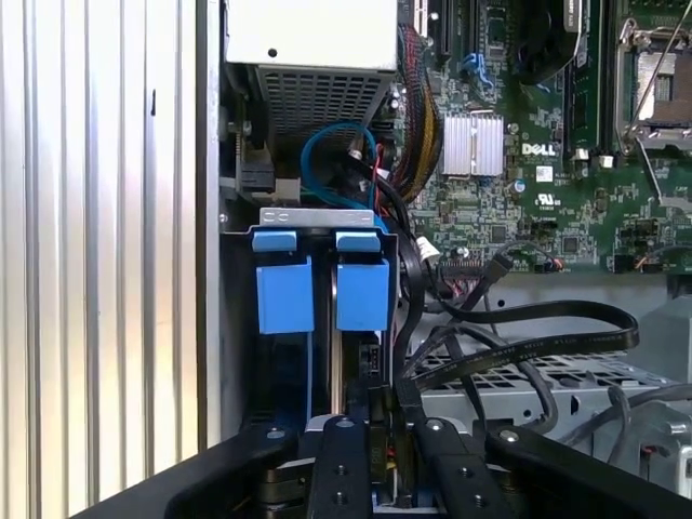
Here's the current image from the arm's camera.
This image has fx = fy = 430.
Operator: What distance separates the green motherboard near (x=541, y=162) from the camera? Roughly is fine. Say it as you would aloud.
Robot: Thirty-two centimetres.
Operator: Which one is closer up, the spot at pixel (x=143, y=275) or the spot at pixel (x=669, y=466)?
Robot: The spot at pixel (x=669, y=466).
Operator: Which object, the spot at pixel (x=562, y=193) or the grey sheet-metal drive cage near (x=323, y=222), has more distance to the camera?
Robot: The spot at pixel (x=562, y=193).
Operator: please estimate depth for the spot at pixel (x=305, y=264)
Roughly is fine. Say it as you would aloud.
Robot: Sixteen centimetres.
